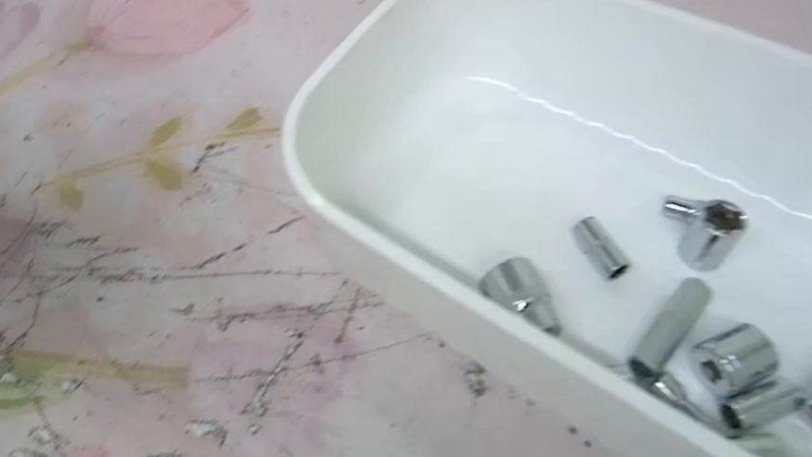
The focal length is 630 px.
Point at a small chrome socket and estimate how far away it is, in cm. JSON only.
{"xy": [712, 220], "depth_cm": 27.0}
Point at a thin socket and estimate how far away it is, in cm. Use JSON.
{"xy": [599, 248], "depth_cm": 28.2}
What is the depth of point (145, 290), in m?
0.301
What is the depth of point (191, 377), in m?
0.273
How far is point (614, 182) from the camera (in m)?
0.307
